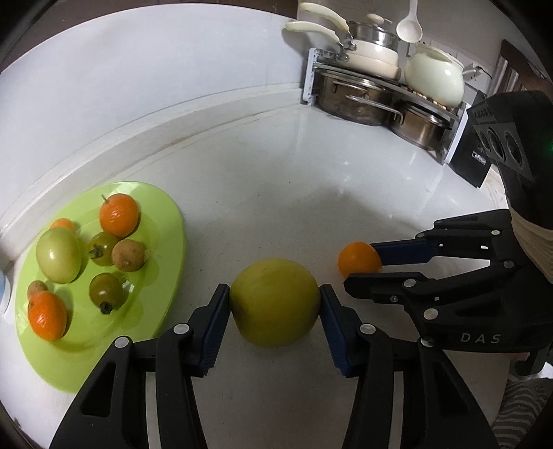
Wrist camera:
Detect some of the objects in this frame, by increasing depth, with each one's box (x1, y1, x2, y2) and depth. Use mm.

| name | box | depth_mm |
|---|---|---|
| stainless steel pot | [318, 70, 403, 126] | 356 |
| stainless steel pot | [390, 102, 450, 151] | 372 |

